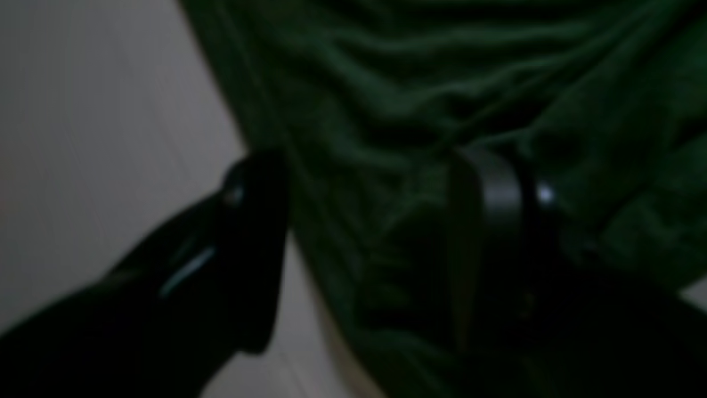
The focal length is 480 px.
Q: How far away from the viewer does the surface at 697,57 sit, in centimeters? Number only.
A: 16.2
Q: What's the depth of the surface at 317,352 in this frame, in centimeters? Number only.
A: 21.2
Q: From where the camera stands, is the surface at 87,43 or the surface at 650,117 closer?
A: surface at 650,117
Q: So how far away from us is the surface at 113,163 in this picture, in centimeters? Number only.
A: 27.4
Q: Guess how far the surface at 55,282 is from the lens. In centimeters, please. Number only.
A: 28.2
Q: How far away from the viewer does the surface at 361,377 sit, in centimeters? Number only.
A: 20.2
